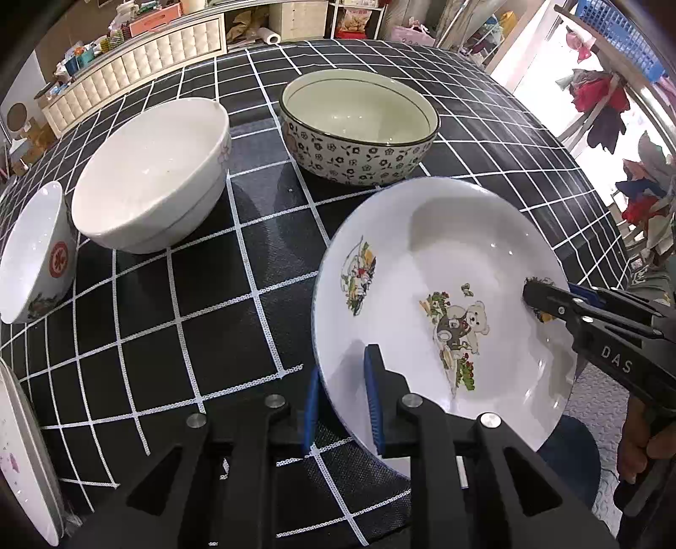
Need to know the nearer one: the white bowl at pixel (x=153, y=178) or the patterned bowl at pixel (x=359, y=127).
Answer: the white bowl
delta depth pixel (x=256, y=164) vs pixel (x=438, y=332) in inches?
Answer: 1.3 in
Report the depth value at pixel (x=246, y=297). (in inches)
Answer: 5.5 in
Compare pixel (x=476, y=90) with pixel (x=151, y=240): which one is closer to the camera?
Answer: pixel (x=151, y=240)
Depth comparison between pixel (x=483, y=153) and pixel (x=343, y=79): which is farther?
Answer: pixel (x=483, y=153)
